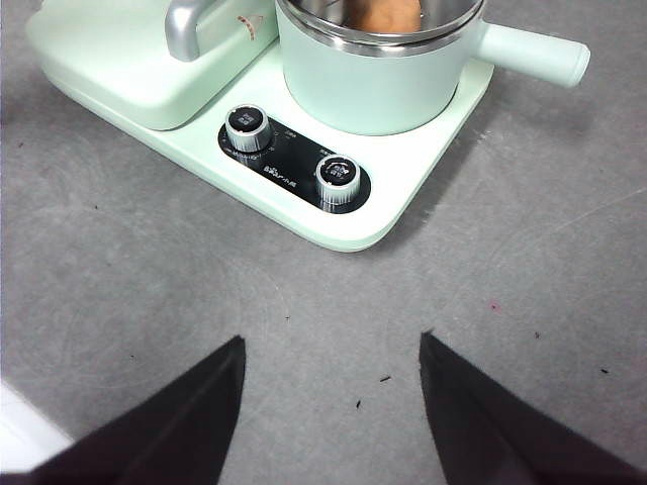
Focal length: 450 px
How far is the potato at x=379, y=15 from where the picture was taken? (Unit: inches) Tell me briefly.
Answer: Relative to the camera, the potato at x=379, y=15 sits at a depth of 13.0 in.
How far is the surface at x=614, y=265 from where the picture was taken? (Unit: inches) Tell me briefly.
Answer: Relative to the camera, the surface at x=614, y=265 sits at a depth of 15.0 in.
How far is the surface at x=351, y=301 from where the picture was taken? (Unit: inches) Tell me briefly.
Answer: Relative to the camera, the surface at x=351, y=301 sits at a depth of 14.3 in.
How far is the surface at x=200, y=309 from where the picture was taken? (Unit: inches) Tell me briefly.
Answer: Relative to the camera, the surface at x=200, y=309 sits at a depth of 14.1 in.
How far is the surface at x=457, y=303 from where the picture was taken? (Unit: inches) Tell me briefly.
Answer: Relative to the camera, the surface at x=457, y=303 sits at a depth of 14.3 in.
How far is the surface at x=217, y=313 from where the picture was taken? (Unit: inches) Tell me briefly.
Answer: Relative to the camera, the surface at x=217, y=313 sits at a depth of 14.0 in.
